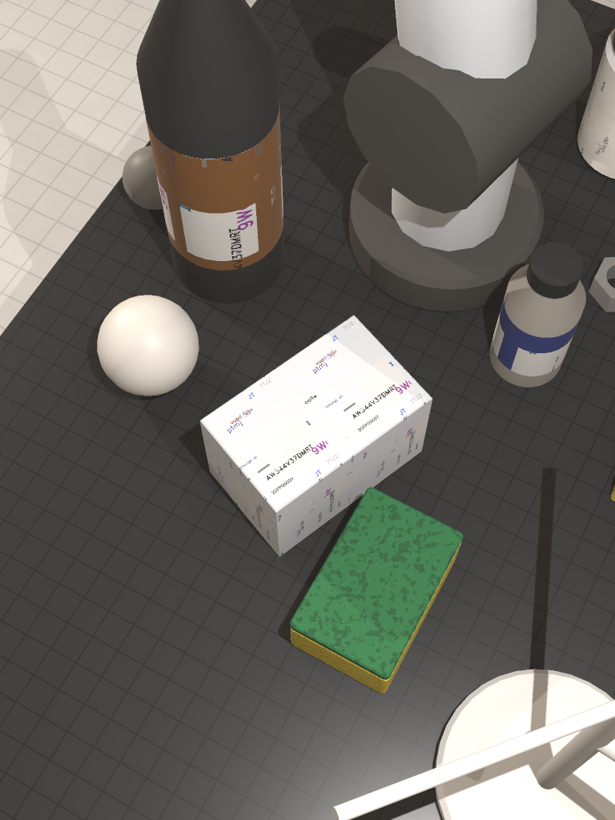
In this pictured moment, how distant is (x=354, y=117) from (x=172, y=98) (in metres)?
0.118

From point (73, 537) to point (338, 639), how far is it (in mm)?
179

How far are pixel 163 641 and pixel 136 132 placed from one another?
1.236 m

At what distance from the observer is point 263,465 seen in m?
0.633

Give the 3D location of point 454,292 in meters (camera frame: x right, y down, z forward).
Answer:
(0.094, -0.075, 0.738)

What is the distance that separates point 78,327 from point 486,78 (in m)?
0.312

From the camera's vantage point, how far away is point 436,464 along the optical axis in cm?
71.4

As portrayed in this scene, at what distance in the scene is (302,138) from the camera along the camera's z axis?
32.61 inches

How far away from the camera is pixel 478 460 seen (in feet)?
2.344

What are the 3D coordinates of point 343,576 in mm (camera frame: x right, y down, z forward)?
(20, 93, 639)

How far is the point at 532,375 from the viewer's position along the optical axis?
723mm

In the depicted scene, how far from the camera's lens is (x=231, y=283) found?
744 millimetres

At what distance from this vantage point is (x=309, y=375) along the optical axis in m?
0.658

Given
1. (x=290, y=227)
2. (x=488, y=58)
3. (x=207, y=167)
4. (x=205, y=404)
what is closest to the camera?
(x=488, y=58)

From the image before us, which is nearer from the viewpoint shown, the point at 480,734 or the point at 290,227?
the point at 480,734

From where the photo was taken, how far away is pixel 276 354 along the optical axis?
749 millimetres

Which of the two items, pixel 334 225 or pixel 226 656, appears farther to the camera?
pixel 334 225
